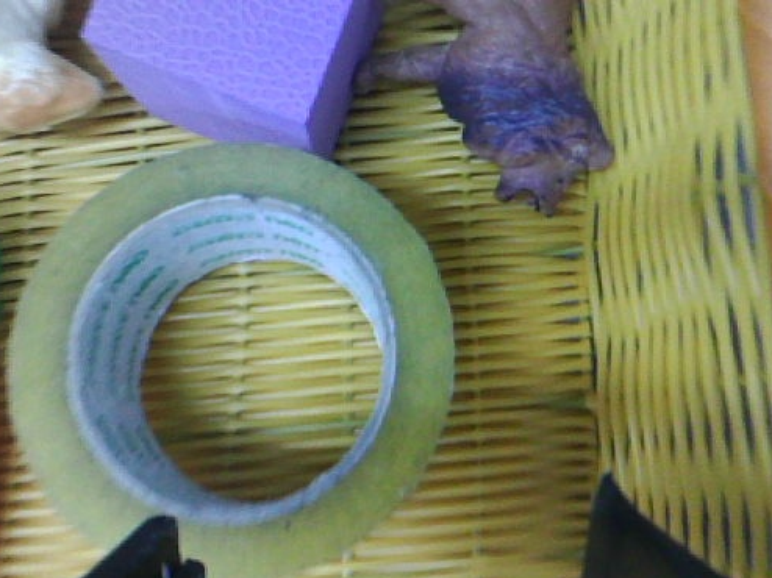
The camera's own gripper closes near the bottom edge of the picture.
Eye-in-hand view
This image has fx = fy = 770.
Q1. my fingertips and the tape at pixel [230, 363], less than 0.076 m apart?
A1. no

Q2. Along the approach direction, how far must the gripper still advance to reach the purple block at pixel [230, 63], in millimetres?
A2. about 109 mm

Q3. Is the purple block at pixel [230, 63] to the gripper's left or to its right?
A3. left

